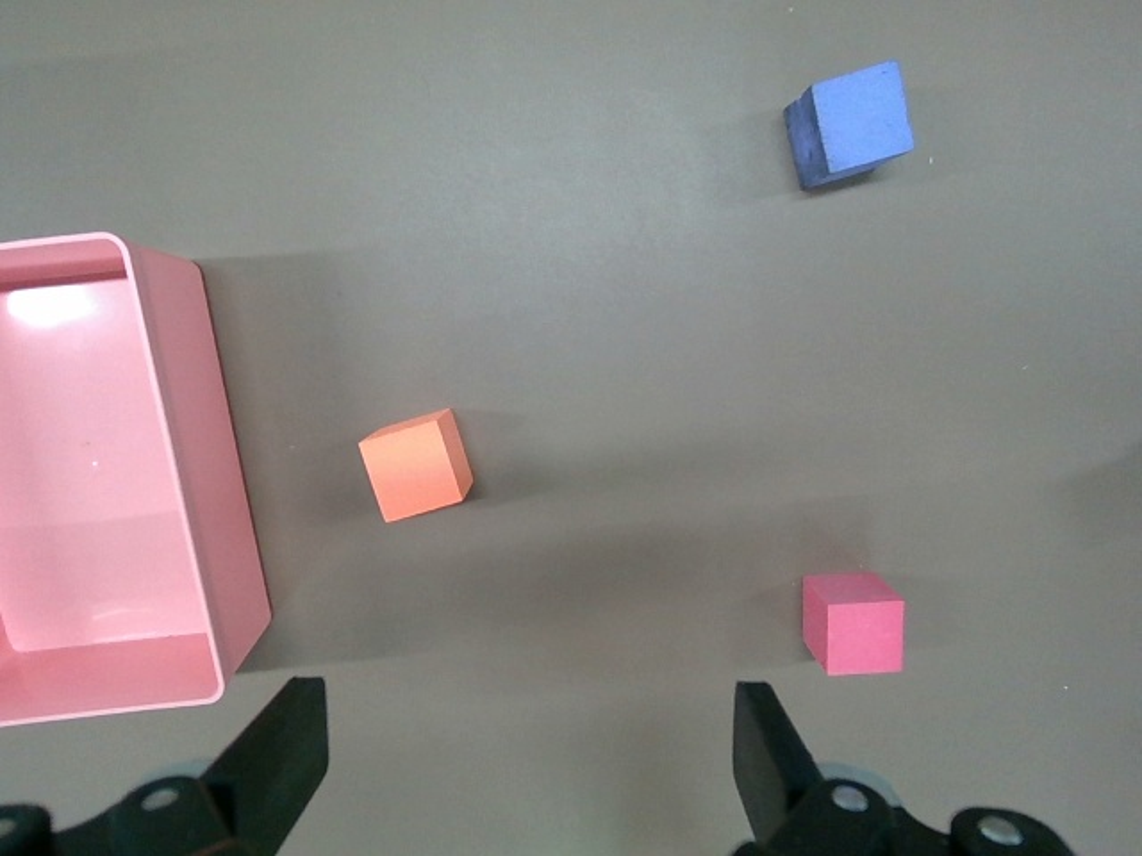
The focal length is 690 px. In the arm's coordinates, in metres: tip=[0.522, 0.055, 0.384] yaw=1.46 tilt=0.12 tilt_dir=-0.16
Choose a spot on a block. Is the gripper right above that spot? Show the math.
Block: at (846, 125)
Where the gripper would land: (566, 413)
Offset right in the picture ≈ 0.192 m
Offset up in the picture ≈ 0.199 m
Picture right, in the arm's axes = (cos(yaw), sin(yaw)) = (cos(1.46), sin(1.46)) = (0.111, 0.994)
Picture up, in the arm's axes = (-sin(yaw), cos(yaw)) = (-0.994, 0.111)
Move = offset right × picture right + offset up × picture up = 0.192 × (0.111, 0.994) + 0.199 × (-0.994, 0.111) = (-0.176, 0.213) m
Target = tip + move = (0.522, 0.055) + (-0.176, 0.213) = (0.346, 0.268) m
Length of the move = √((-0.176)² + 0.213²) = 0.276 m
Lined up (within 0.02 m)? 0.276 ≥ 0.02, so no
